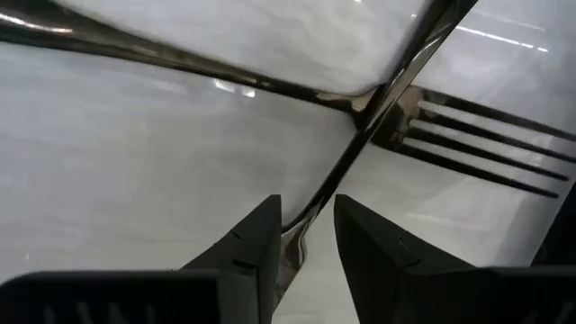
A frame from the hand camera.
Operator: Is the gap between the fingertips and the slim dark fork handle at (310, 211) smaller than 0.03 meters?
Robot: yes
